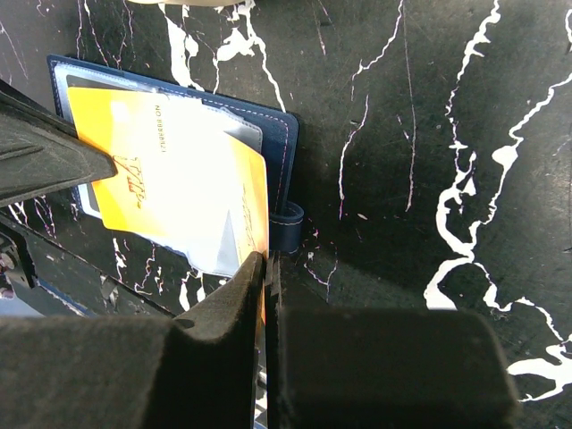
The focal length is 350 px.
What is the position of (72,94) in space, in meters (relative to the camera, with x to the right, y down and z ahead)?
(-0.110, -0.063, 0.178)

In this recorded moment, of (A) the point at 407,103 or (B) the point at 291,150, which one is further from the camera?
(B) the point at 291,150

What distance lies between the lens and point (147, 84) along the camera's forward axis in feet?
0.572

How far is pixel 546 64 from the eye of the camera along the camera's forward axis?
0.336 ft

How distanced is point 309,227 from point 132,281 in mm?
171

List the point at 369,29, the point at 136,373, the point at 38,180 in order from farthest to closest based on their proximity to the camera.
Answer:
the point at 38,180, the point at 369,29, the point at 136,373

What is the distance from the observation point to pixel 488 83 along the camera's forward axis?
0.363 feet

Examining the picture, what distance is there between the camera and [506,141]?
0.115 meters

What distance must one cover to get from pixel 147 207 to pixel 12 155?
2.69 inches

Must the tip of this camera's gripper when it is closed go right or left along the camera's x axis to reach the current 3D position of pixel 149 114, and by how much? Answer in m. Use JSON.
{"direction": "left", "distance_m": 0.060}

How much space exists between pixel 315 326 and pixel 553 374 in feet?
0.510

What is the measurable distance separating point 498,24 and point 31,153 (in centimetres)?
20.8

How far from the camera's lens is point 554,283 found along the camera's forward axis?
0.126 m

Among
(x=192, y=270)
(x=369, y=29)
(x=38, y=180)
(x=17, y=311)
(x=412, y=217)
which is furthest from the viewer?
(x=17, y=311)

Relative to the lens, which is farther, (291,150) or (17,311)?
(17,311)

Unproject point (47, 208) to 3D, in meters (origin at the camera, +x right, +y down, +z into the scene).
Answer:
(-0.197, -0.008, 0.287)

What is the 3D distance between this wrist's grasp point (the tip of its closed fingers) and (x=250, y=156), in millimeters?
43

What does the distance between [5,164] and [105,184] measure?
4.6cm

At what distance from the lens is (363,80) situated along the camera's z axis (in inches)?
5.06

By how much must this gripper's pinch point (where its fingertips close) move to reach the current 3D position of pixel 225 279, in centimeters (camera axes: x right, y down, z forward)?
(-2.9, 2.1, 6.5)

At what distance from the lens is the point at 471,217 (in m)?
0.131

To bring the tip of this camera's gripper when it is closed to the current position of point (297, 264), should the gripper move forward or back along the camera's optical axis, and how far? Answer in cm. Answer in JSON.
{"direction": "forward", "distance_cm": 3.2}

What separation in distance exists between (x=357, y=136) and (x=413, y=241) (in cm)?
4.9

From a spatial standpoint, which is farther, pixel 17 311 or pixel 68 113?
pixel 17 311

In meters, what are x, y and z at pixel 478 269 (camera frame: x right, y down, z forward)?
(0.076, 0.020, 0.138)

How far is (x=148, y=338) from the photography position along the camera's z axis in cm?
3.2

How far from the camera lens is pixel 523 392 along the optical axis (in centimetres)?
3.0
